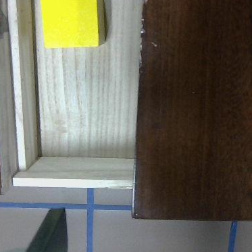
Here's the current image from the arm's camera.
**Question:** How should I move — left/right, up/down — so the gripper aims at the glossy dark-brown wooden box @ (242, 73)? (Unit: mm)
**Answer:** Right 71 millimetres, up 69 millimetres

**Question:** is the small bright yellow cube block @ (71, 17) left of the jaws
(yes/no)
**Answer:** Yes

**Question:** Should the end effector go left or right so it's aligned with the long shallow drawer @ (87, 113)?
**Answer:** Left

